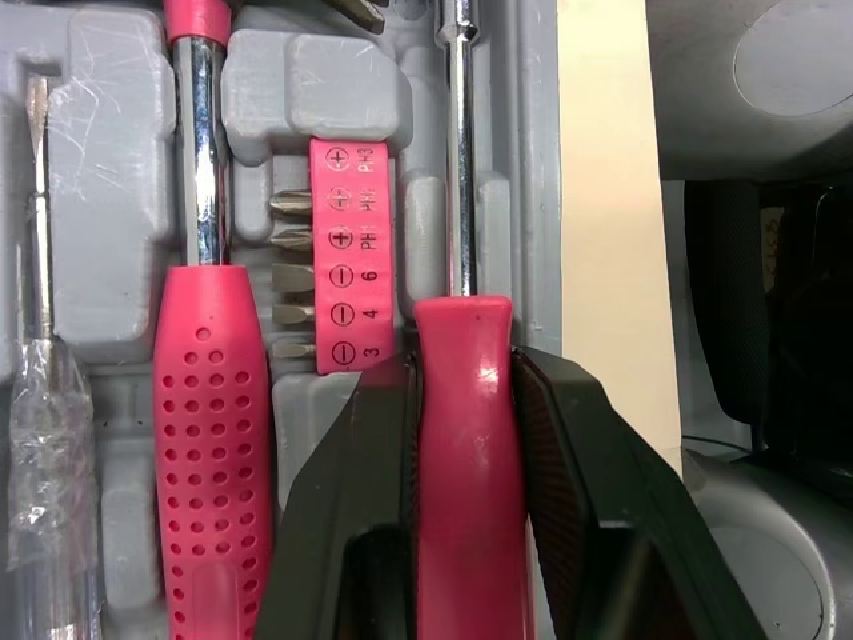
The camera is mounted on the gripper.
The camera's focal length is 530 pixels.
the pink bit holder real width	1.7 cm
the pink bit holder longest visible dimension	4.9 cm
